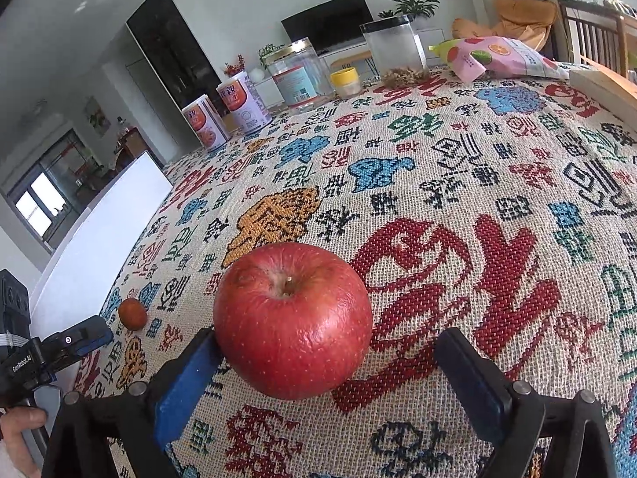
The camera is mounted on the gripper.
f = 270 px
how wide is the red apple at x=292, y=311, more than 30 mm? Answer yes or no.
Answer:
Yes
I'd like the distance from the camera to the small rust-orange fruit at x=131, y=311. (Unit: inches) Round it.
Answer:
Around 8 in
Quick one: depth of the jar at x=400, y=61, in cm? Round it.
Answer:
Around 33 cm
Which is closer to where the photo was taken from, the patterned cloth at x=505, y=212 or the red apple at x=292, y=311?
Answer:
The red apple
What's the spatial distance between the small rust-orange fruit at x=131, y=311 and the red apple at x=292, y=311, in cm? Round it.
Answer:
Around 21 cm
